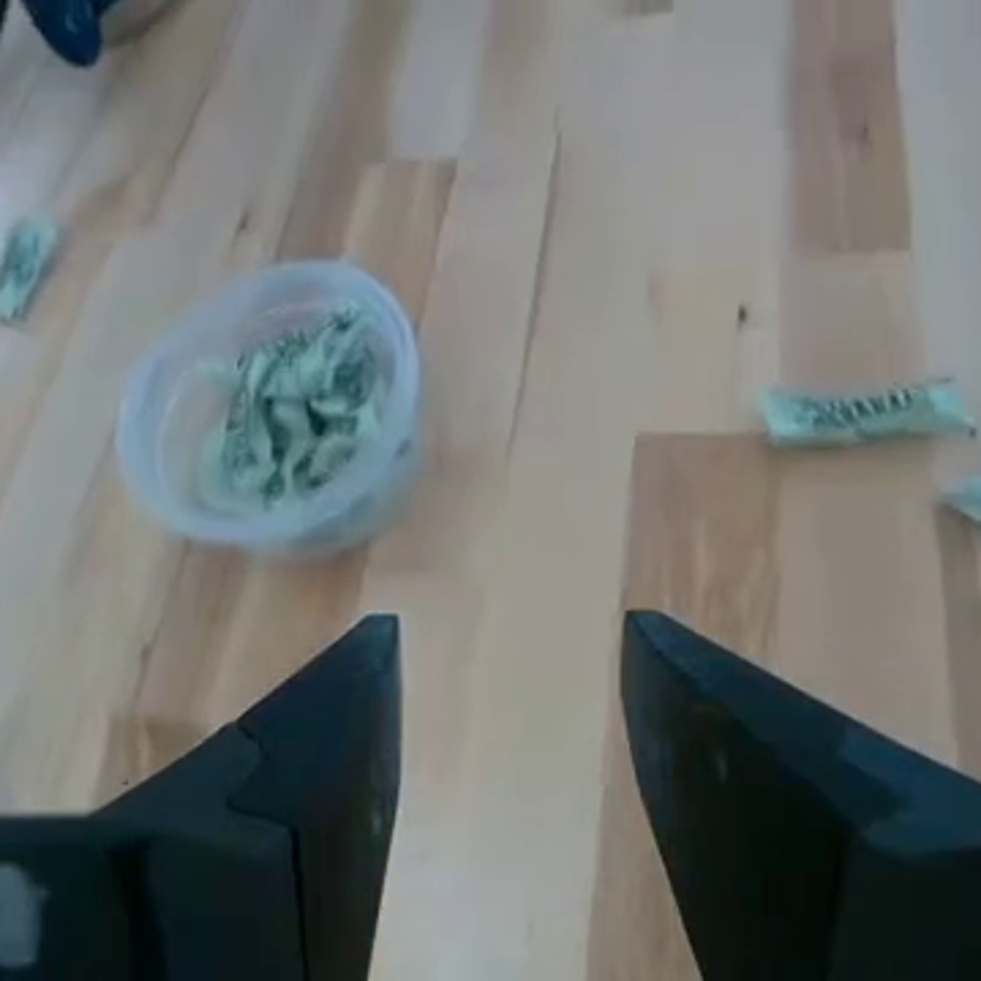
Operator: Which of the image's two halves, left or right, should you print if you want the translucent whitish cup in the print?
Robot: left
Operator: Measured horizontally, which side edge of the photo is a longer distance from the translucent whitish cup: right or left?
Robot: right
